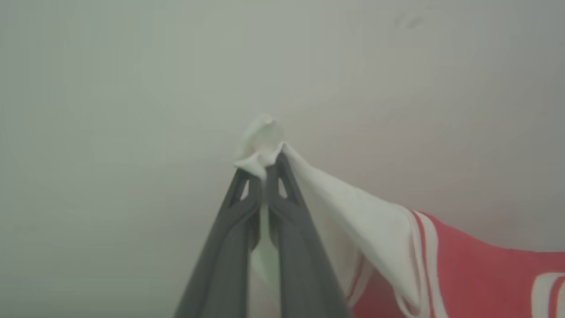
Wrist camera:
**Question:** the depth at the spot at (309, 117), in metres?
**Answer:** 0.266 m

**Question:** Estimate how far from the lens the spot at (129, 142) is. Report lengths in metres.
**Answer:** 0.265 m

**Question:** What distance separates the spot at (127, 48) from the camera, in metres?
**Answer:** 0.228 m

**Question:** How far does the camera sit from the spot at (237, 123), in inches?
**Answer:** 10.4 in

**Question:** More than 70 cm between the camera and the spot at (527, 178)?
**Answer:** no

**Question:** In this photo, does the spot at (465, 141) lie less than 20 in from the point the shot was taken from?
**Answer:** yes

